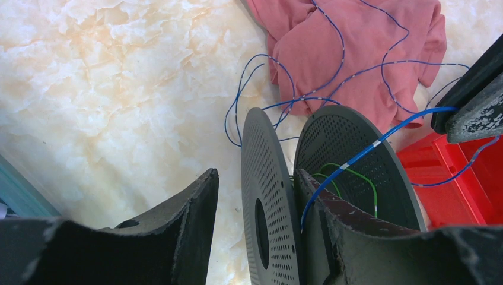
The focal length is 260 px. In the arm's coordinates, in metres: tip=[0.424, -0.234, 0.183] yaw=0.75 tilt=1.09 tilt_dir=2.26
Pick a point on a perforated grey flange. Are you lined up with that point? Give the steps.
Perforated grey flange: at (269, 212)
Spot straight below the gripper: (239, 187)
Gap right in the picture: about 0.010 m
Gap up in the picture: about -0.022 m
Picture right, in the arm's axes = (cos(yaw), sin(yaw)) = (cos(0.75), sin(0.75)) = (0.732, 0.682)
Picture up, in the arm's axes = (-sin(yaw), cos(yaw)) = (-0.682, 0.732)
Move = gap right * picture right + gap up * picture up = 0.010 * (0.732, 0.682) + (-0.022) * (-0.682, 0.732) = (0.022, -0.009) m
New position = tip + move = (0.424, -0.234) + (0.022, -0.009) = (0.446, -0.243) m
Length of the move = sqrt(0.022^2 + (-0.009)^2) = 0.024 m
Lined up (within 0.02 m)? 0.024 >= 0.02, so no
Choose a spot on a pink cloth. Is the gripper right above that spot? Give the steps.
Pink cloth: at (304, 44)
Spot straight below the gripper: (239, 187)
Gap right in the picture: about 0.068 m
Gap up in the picture: about 0.157 m
Picture right, in the arm's axes = (cos(yaw), sin(yaw)) = (cos(0.75), sin(0.75)) = (0.732, 0.682)
Picture up, in the arm's axes = (-sin(yaw), cos(yaw)) = (-0.682, 0.732)
Move = gap right * picture right + gap up * picture up = 0.068 * (0.732, 0.682) + 0.157 * (-0.682, 0.732) = (-0.057, 0.161) m
New position = tip + move = (0.424, -0.234) + (-0.057, 0.161) = (0.367, -0.073) m
Length of the move = sqrt((-0.057)^2 + 0.161^2) = 0.171 m
Lined up (within 0.02 m)? 0.171 >= 0.02, so no
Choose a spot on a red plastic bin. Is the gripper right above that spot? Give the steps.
Red plastic bin: at (463, 202)
Spot straight below the gripper: (239, 187)
Gap right in the picture: about 0.235 m
Gap up in the picture: about -0.018 m
Picture right, in the arm's axes = (cos(yaw), sin(yaw)) = (cos(0.75), sin(0.75)) = (0.732, 0.682)
Picture up, in the arm's axes = (-sin(yaw), cos(yaw)) = (-0.682, 0.732)
Move = gap right * picture right + gap up * picture up = 0.235 * (0.732, 0.682) + (-0.018) * (-0.682, 0.732) = (0.184, 0.147) m
New position = tip + move = (0.424, -0.234) + (0.184, 0.147) = (0.608, -0.087) m
Length of the move = sqrt(0.184^2 + 0.147^2) = 0.236 m
Lined up (within 0.02 m)? 0.236 >= 0.02, so no
